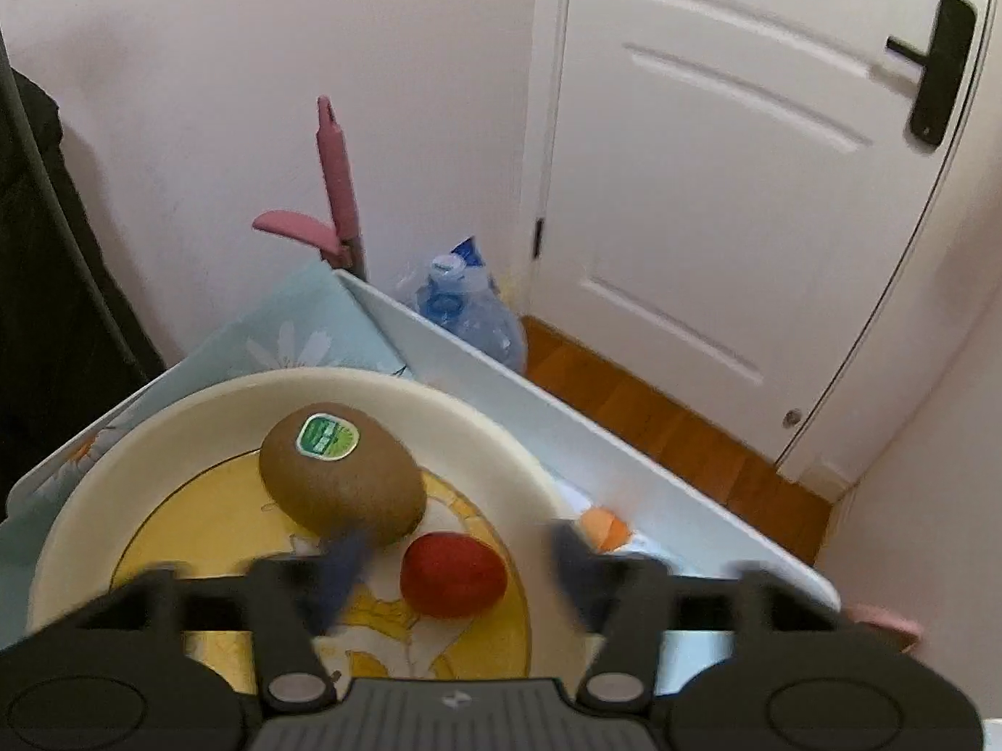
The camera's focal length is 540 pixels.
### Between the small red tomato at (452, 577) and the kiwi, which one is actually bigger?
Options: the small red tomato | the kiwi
the kiwi

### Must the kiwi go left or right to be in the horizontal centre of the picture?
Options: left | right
right

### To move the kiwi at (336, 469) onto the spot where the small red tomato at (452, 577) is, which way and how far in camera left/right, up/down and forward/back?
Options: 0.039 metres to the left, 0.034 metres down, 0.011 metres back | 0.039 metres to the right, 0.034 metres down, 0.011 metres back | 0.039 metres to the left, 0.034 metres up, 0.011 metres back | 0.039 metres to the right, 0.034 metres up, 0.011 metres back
0.039 metres to the right, 0.034 metres down, 0.011 metres back

